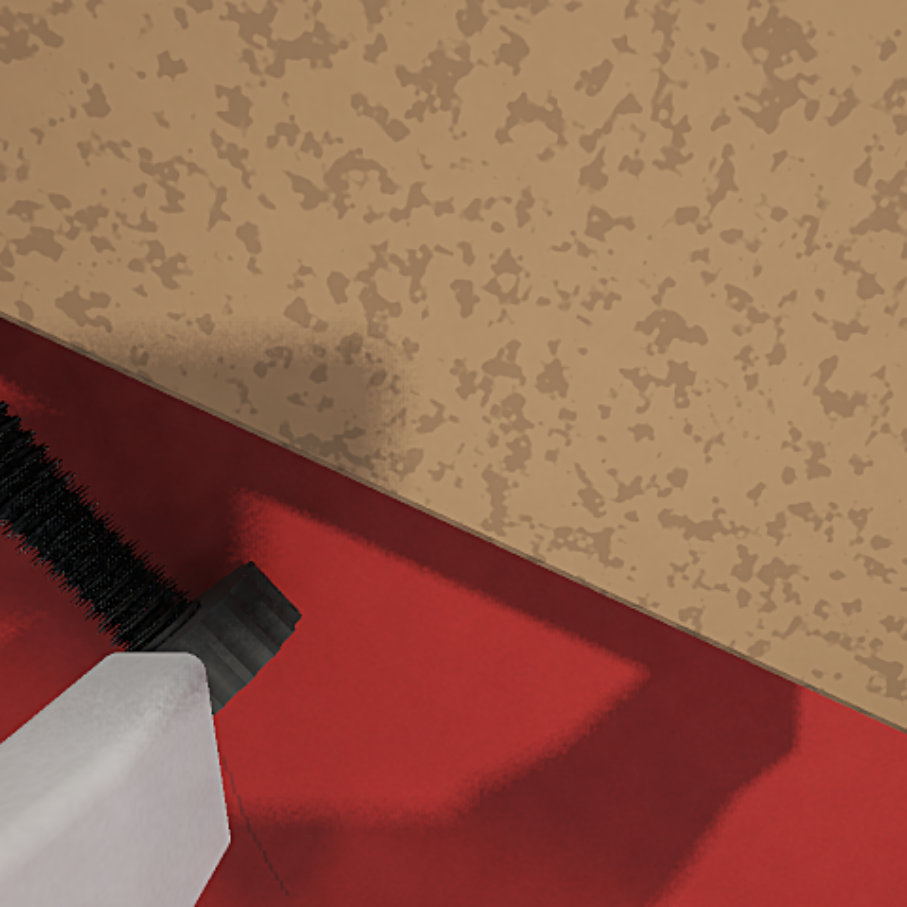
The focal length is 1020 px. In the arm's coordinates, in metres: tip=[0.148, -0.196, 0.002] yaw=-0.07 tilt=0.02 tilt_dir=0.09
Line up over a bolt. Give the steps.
Bolt: pixel (119, 582)
Going straight down, the gripper lands at: (625, 568)
Error right in the image ≈ -0.054 m
Error up in the image ≈ 0.005 m
Image right, in the arm's axes = (cos(yaw), sin(yaw)) = (cos(-0.07), sin(-0.07)) = (0.998, -0.070)
Image up, in the arm's axes = (-sin(yaw), cos(yaw)) = (0.070, 0.998)
Move = error right × image right + error up × image up = -0.054 × (0.998, -0.070) + 0.005 × (0.070, 0.998) = (-0.054, 0.009) m
Goal = tip + move = (0.148, -0.196) + (-0.054, 0.009) = (0.094, -0.187) m
Length of the move = √((-0.054)² + 0.009²) = 0.055 m
Lined up to begin with (within 0.02 m)? 0.055 ≥ 0.02, so no
